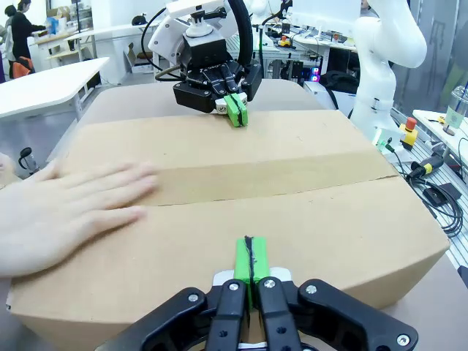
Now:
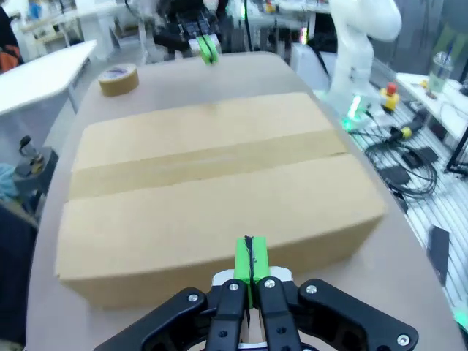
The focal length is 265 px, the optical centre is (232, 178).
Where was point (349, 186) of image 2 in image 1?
[404, 214]
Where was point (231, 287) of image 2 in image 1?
on the gripper
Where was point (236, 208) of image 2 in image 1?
[269, 238]
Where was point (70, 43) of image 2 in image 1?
[83, 60]
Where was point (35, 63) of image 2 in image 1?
[45, 72]
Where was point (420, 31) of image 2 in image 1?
[430, 72]
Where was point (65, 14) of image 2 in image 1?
[81, 33]
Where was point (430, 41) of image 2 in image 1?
[438, 83]
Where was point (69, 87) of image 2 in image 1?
[75, 100]
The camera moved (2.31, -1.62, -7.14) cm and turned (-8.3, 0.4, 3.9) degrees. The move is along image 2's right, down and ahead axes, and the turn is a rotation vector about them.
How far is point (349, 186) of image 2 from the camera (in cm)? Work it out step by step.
In image 1: (404, 214)
Lens distortion: too large to triangulate
Depth by eye: about 27.5 cm
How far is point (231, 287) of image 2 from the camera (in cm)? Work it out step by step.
In image 1: it moves with the camera, so can't triangulate
Depth by eye: about 11.2 cm
